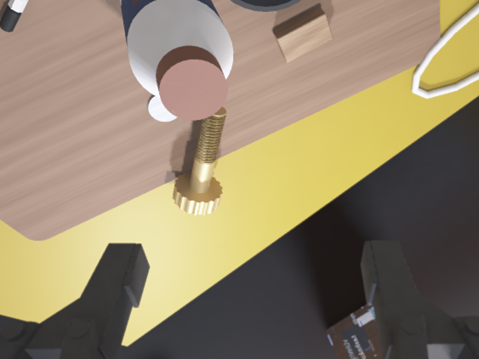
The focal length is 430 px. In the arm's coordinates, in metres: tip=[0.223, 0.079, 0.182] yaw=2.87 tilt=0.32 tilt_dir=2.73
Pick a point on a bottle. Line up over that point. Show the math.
Bottle: pixel (179, 54)
Spot straight below the gripper: (196, 86)
Gap right in the picture ≈ -0.004 m
Gap up in the picture ≈ 0.012 m
Picture right, in the arm's axes = (cos(yaw), sin(yaw)) = (cos(2.87), sin(2.87)) = (-0.963, 0.268)
Picture up, in the arm's axes = (-sin(yaw), cos(yaw)) = (-0.268, -0.963)
Move = gap right × picture right + gap up × picture up = -0.004 × (-0.963, 0.268) + 0.012 × (-0.268, -0.963) = (0.001, -0.013) m
Target = tip + move = (0.223, 0.079) + (0.001, -0.013) = (0.224, 0.066) m
Distance to move = √(0.001² + (-0.013)²) = 0.013 m
Already lined up (within 0.02 m)? 0.013 < 0.02, so yes
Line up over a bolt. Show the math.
Bolt: pixel (199, 185)
Spot straight below the gripper: (196, 86)
Gap right in the picture ≈ -0.005 m
Gap up in the picture ≈ -0.131 m
Picture right, in the arm's axes = (cos(yaw), sin(yaw)) = (cos(2.87), sin(2.87)) = (-0.963, 0.268)
Picture up, in the arm's axes = (-sin(yaw), cos(yaw)) = (-0.268, -0.963)
Move = gap right × picture right + gap up × picture up = -0.005 × (-0.963, 0.268) + (-0.131) × (-0.268, -0.963) = (0.040, 0.125) m
Target = tip + move = (0.223, 0.079) + (0.040, 0.125) = (0.263, 0.204) m
Distance to move = √(0.040² + 0.125²) = 0.131 m
Already lined up (within 0.02 m)? 0.131 ≥ 0.02, so no
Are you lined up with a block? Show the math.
Block: pixel (303, 34)
Spot straight below the gripper: (196, 86)
Gap right in the picture ≈ 0.083 m
Gap up in the picture ≈ -0.030 m, ignoring height (the point only appears above the landing spot because of the viewpoint)
Picture right, in the arm's axes = (cos(yaw), sin(yaw)) = (cos(2.87), sin(2.87)) = (-0.963, 0.268)
Picture up, in the arm's axes = (-sin(yaw), cos(yaw)) = (-0.268, -0.963)
Move = gap right × picture right + gap up × picture up = 0.083 × (-0.963, 0.268) + (-0.030) × (-0.268, -0.963) = (-0.072, 0.051) m
Target = tip + move = (0.223, 0.079) + (-0.072, 0.051) = (0.151, 0.130) m
Distance to move = √((-0.072)² + 0.051²) = 0.088 m
Lined up (within 0.02 m)? 0.088 ≥ 0.02, so no
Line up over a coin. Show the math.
Coin: pixel (159, 110)
Spot straight below the gripper: (196, 86)
Gap right in the picture ≈ -0.020 m
Gap up in the picture ≈ -0.074 m
Picture right, in the arm's axes = (cos(yaw), sin(yaw)) = (cos(2.87), sin(2.87)) = (-0.963, 0.268)
Picture up, in the arm's axes = (-sin(yaw), cos(yaw)) = (-0.268, -0.963)
Move = gap right × picture right + gap up × picture up = -0.020 × (-0.963, 0.268) + (-0.074) × (-0.268, -0.963) = (0.039, 0.066) m
Target = tip + move = (0.223, 0.079) + (0.039, 0.066) = (0.262, 0.145) m
Distance to move = √(0.039² + 0.066²) = 0.077 m
Already lined up (within 0.02 m)? 0.077 ≥ 0.02, so no
